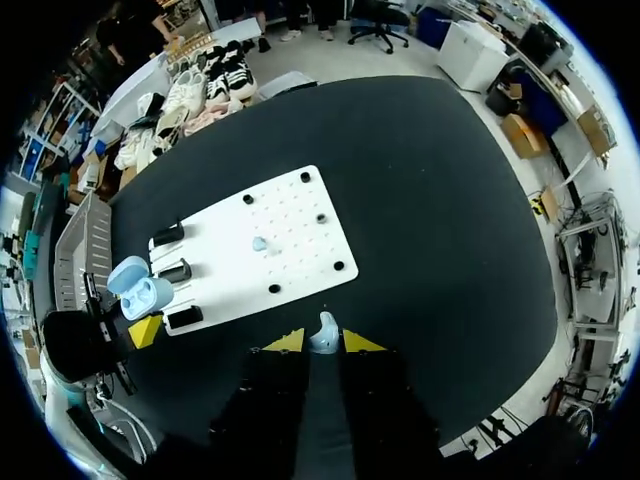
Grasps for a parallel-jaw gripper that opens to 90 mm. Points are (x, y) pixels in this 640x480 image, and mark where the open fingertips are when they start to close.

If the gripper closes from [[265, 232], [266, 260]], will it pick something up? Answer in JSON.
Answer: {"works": true}

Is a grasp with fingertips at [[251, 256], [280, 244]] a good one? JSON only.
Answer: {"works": true}

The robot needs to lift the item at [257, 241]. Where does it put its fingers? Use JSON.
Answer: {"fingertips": [[257, 260], [271, 234]]}

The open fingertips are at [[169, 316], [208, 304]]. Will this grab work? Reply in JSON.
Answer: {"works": true}

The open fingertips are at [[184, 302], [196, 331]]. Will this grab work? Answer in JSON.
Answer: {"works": true}

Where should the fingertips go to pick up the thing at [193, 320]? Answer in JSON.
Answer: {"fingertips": [[184, 302], [194, 331]]}

